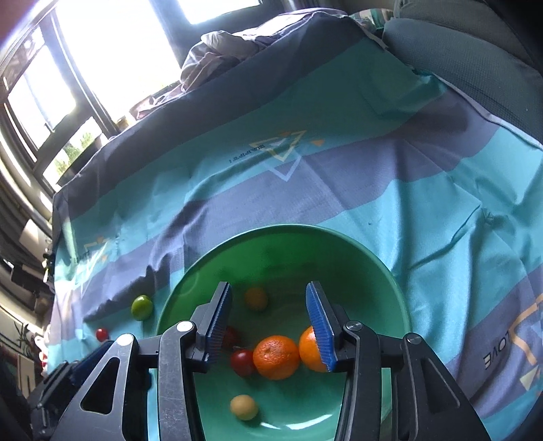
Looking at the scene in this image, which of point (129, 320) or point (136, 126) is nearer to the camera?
point (129, 320)

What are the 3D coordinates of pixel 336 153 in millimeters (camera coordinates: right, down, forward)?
(126, -153, 370)

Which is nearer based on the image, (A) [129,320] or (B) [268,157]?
(A) [129,320]

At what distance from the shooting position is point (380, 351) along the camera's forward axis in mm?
65

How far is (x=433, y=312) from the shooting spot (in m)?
0.155

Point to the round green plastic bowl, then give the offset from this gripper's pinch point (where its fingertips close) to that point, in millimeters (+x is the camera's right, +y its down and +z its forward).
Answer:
(367, 257), offset (70, -18, 13)

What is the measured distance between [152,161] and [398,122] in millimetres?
630

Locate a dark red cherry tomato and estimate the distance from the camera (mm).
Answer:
(243,362), 170 mm

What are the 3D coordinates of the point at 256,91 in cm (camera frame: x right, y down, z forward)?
(-3.7, -36.1, 44.8)

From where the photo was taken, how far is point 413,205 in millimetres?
248

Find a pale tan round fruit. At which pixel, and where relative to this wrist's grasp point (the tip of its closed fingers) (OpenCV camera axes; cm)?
[243,407], offset (-2.5, 11.6, 0.6)

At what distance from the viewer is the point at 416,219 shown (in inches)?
9.15

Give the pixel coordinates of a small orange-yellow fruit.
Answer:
[256,299]

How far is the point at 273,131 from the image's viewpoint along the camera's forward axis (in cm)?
47.8

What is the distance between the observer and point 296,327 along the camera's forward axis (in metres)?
0.199

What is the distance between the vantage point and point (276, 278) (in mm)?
232

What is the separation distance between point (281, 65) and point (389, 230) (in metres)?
0.450

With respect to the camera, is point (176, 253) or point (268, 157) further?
point (268, 157)

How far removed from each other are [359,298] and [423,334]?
83 millimetres

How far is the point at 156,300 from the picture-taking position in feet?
0.909

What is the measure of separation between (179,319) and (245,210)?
20.5cm
